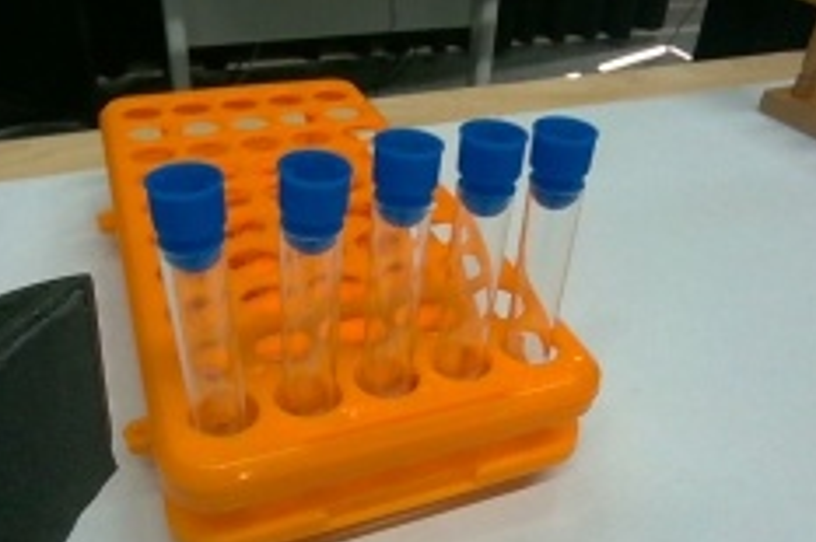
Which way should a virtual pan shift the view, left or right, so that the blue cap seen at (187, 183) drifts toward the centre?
left

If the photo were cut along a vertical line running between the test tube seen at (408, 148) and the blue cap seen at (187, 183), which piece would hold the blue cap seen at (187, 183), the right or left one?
left

